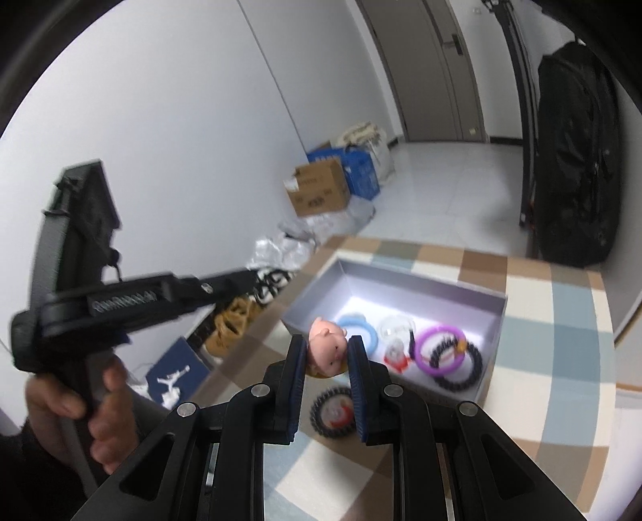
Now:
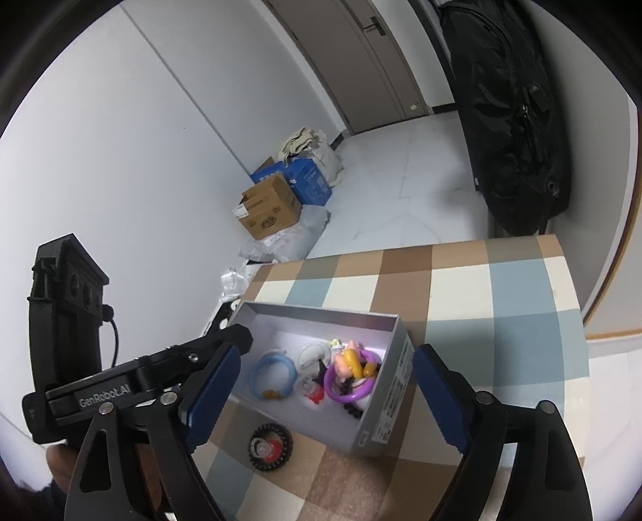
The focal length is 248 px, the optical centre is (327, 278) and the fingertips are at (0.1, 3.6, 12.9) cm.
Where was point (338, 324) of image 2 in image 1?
[440, 298]
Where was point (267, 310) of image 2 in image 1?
[359, 272]
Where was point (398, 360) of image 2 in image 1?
[492, 341]
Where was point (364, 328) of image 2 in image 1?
[469, 305]
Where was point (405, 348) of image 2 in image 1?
[497, 331]
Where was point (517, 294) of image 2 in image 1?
[570, 310]
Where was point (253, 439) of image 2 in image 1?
[319, 402]
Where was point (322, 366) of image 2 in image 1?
[411, 336]
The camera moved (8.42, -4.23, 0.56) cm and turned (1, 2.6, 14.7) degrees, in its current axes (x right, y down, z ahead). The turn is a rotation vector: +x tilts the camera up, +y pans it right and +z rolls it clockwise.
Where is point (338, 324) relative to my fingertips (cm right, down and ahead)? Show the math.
Match in image 1: (440, 298)
Lens distortion: too large to triangulate
Depth ≈ 20.7 cm
Right of the camera = (x - centre x) * depth / focal length = (338 - 327) * 20.7 / 248 = 0.9 cm
Down from the camera = (y - centre y) * depth / focal length = (324 - 278) * 20.7 / 248 = 3.8 cm
Offset = (right, down, depth) - fingertips = (0.9, 3.8, 20.7) - (0.1, 3.6, 12.9) = (0.8, 0.2, 7.8) cm
If I closed now, would that point be between the fingertips? no
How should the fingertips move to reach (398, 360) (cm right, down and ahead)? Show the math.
Match in image 1: (492, 341)
Lens distortion: too large to triangulate
Depth ≈ 15.5 cm
Right of the camera ≈ 4.7 cm
Down from the camera ≈ 5.5 cm
Offset = (right, down, depth) - fingertips = (4.7, 5.5, 15.5) - (0.1, 3.6, 12.9) = (4.6, 1.9, 2.6) cm
If I closed now, would that point be between the fingertips? no
